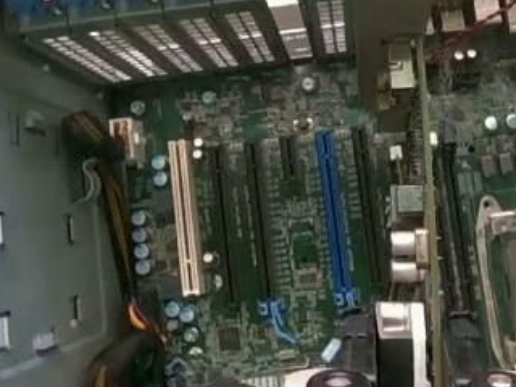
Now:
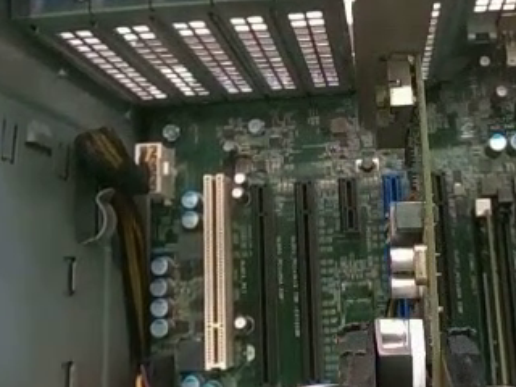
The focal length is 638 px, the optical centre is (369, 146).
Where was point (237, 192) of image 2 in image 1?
[197, 153]
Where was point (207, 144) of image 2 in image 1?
[168, 115]
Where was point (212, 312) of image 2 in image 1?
[184, 250]
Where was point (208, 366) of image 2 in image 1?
[185, 293]
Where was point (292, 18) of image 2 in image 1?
[228, 17]
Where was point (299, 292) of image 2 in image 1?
[254, 230]
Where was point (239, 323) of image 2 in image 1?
[207, 258]
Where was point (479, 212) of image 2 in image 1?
[393, 156]
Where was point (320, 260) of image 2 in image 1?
[269, 204]
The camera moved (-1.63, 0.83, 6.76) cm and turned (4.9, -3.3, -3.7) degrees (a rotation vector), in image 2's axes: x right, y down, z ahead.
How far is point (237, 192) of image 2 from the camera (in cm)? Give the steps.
Same point in image 1: (197, 153)
Lens distortion: small
Without the rotation = (197, 153) rotated by (-4.9, 3.3, 3.7) degrees = (233, 197)
Shift in y = 197 - 192 = 5 px, too small to triangulate
Estimated depth ≈ 28.9 cm
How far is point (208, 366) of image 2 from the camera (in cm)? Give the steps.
Same point in image 1: (185, 293)
Lens distortion: small
Without the rotation = (185, 293) rotated by (-4.9, 3.3, 3.7) degrees = (210, 338)
Shift in y = 338 - 366 = -28 px
Pixels from centre = 338 - 146 = 192 px
Depth = (focal length × move down - pixels from centre × move ahead) / shift = (638 × 0.83 - 192 × 6.76) / (-28) = (529.54 - 1297.92) / (-28) = -768.38 / (-28) = 27.4 cm
